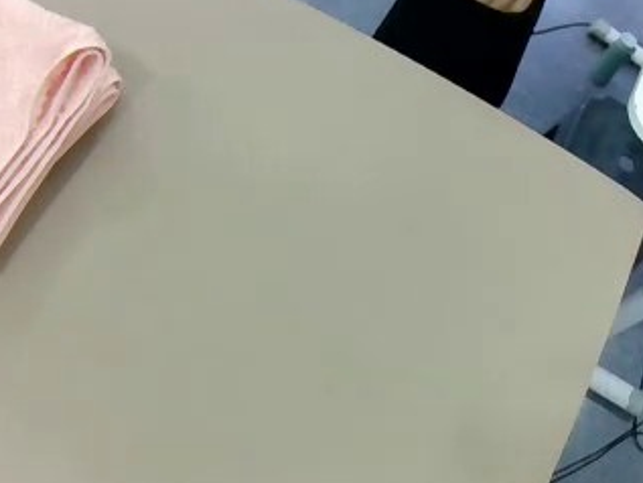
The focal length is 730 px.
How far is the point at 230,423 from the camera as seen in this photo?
1.918ft

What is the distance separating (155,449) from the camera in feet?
1.860

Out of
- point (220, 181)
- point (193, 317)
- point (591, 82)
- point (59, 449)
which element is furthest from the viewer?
point (591, 82)

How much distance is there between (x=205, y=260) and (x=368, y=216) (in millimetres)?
153

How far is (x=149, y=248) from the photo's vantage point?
2.069 ft

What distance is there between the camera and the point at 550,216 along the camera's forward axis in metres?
0.703

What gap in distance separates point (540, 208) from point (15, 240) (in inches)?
19.53

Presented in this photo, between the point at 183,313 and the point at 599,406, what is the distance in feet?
3.990

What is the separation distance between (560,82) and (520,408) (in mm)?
1462

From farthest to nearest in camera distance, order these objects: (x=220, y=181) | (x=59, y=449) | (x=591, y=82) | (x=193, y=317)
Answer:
(x=591, y=82), (x=220, y=181), (x=193, y=317), (x=59, y=449)

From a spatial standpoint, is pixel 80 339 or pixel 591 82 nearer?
pixel 80 339

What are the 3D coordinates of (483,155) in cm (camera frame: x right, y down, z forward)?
(16.0, -8.7, 71.8)

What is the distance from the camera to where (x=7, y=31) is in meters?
0.624

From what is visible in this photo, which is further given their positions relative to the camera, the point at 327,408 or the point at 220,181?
the point at 220,181

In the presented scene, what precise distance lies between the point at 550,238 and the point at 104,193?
1.386 feet

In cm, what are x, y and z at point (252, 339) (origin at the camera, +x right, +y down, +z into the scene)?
(-5.8, 8.2, 61.4)

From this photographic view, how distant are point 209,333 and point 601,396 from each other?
1.202 m

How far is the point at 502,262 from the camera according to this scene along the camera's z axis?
0.676m

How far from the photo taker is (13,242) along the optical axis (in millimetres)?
615

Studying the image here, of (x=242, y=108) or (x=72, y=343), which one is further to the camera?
(x=242, y=108)

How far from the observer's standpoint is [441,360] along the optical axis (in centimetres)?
63.1

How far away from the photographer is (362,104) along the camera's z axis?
71.8cm

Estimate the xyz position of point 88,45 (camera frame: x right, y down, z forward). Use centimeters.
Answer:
(-20.6, -17.5, 61.5)
